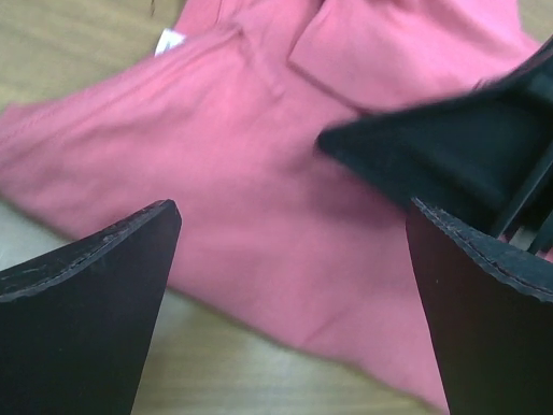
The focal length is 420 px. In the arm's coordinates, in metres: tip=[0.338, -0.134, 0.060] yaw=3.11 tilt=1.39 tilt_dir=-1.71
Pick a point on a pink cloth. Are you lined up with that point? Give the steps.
Pink cloth: pixel (330, 11)
Going straight down, the gripper lands at: (242, 242)
Offset right in the picture ≈ 0.045 m
Offset up in the picture ≈ 0.154 m
Picture right, in the arm's axes = (cos(yaw), sin(yaw)) = (cos(3.11), sin(3.11)) = (-1.000, 0.032)
Picture up, in the arm's axes = (-sin(yaw), cos(yaw)) = (-0.032, -1.000)
Move = offset right × picture right + offset up × picture up = 0.045 × (-1.000, 0.032) + 0.154 × (-0.032, -1.000) = (-0.050, -0.153) m
Goal = tip + move = (0.338, -0.134) + (-0.050, -0.153) = (0.288, -0.287) m
Distance to move = √((-0.050)² + (-0.153)²) = 0.161 m
Lined up (within 0.02 m)? 0.161 ≥ 0.02, so no
